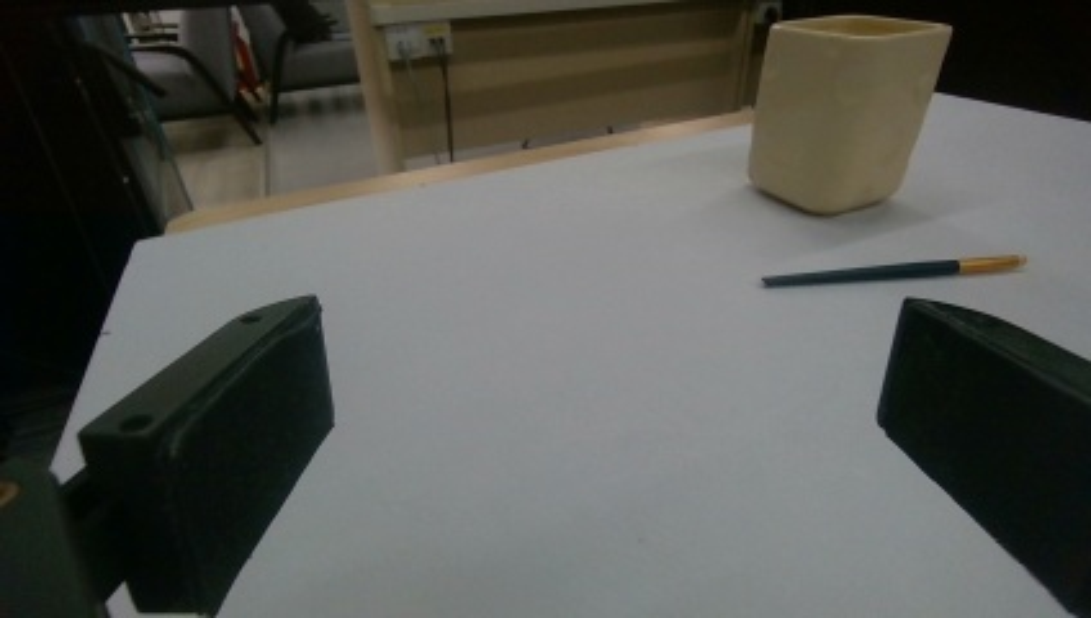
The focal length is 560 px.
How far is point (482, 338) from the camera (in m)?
0.274
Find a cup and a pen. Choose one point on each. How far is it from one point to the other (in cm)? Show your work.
Cup: pixel (850, 68), depth ≈ 31.6 cm
Pen: pixel (997, 263), depth ≈ 30.1 cm
Offset in the image plane ≈ 13.4 cm
Depth offset = 31.6 - 30.1 = 1.5 cm
Total distance = sqrt(offset in the image plane^2 + depth offset^2) = sqrt(13.4^2 + 1.5^2) = 13.5 cm
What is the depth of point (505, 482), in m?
0.201
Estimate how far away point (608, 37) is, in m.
1.635
